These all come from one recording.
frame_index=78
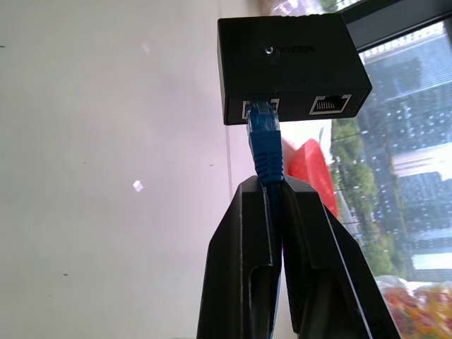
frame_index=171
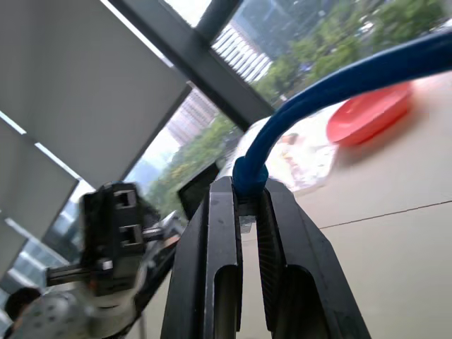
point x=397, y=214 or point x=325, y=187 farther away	Point x=325, y=187
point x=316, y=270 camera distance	60 millimetres
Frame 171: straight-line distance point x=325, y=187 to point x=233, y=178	373 millimetres
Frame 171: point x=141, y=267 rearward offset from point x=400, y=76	182 millimetres
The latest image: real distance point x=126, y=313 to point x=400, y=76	289 millimetres
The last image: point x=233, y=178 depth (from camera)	88 millimetres
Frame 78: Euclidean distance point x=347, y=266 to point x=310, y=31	94 millimetres
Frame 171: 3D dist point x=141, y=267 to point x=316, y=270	200 millimetres
